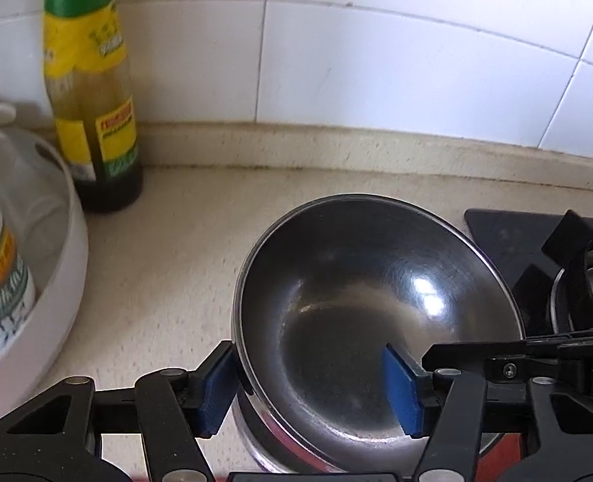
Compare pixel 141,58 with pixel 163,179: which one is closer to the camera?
pixel 141,58

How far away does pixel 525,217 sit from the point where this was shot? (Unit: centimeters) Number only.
42.5

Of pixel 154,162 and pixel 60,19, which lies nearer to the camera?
pixel 60,19

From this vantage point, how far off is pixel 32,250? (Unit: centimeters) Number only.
26.1

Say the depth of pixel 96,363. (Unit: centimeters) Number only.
27.6

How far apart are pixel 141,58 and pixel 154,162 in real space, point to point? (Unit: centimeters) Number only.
10.8

